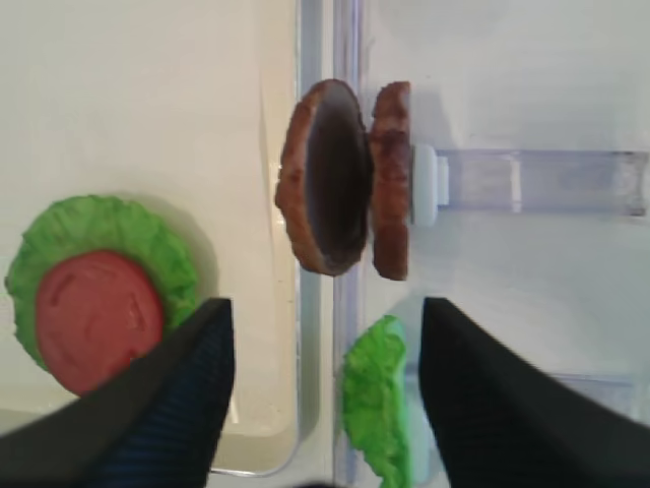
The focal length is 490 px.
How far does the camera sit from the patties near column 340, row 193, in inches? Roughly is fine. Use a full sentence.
The patties near column 340, row 193 appears at a camera distance of 9 in.
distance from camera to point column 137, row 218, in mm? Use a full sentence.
The distance from the camera to point column 137, row 218 is 290 mm.
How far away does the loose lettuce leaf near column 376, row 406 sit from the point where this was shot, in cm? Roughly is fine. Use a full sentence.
Measured from the camera, the loose lettuce leaf near column 376, row 406 is 29 cm away.
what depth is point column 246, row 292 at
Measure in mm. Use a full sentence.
Point column 246, row 292 appears at a camera distance of 307 mm.
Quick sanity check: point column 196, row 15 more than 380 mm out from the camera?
no
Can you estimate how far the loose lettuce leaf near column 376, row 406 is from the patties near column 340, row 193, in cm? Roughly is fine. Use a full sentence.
In the real scene, the patties near column 340, row 193 and the loose lettuce leaf near column 376, row 406 are separated by 13 cm, point to point.
